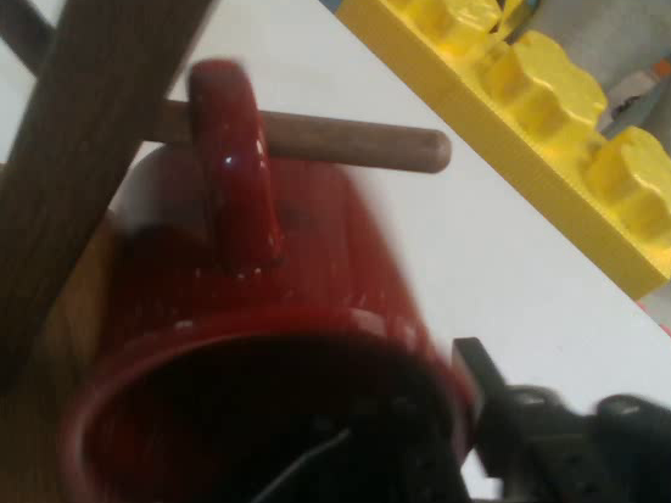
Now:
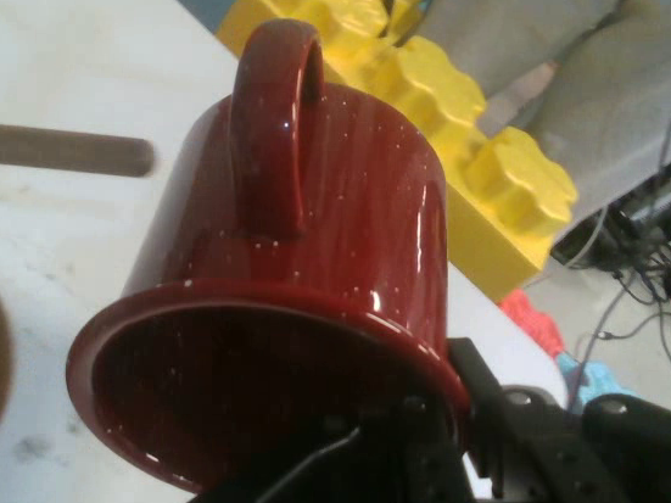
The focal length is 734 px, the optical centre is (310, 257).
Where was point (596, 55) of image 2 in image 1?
out of view
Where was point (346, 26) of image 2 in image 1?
[461, 20]
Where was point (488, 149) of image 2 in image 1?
[611, 149]
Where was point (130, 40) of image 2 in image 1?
[269, 33]
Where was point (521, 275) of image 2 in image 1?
[650, 284]
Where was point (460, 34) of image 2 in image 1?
[578, 28]
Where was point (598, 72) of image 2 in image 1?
out of view
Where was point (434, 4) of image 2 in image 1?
out of view
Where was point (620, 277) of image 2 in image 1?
out of view
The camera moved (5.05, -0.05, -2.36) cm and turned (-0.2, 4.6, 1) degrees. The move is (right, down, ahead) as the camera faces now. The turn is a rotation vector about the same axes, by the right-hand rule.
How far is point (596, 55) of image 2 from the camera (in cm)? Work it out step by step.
Same point in image 1: out of view, so can't triangulate
Depth by eye ≈ 86.2 cm
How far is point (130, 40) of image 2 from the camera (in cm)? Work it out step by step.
Same point in image 1: (269, 33)
Lens distortion: small
With the camera's turn undone = (269, 33) rotated by (0.2, -4.6, -1) degrees = (205, 30)
Parallax in x = 205 - 130 = 75 px
Pixels from centre = 205 - 310 = -105 px
Depth = (focal length × move right - pixels from centre × move ahead) / parallax = (734 × 5.05 - (-105) × (-2.36)) / 75 = (3706.7 - 247.8) / 75 = 3458.9 / 75 = 46.1 cm
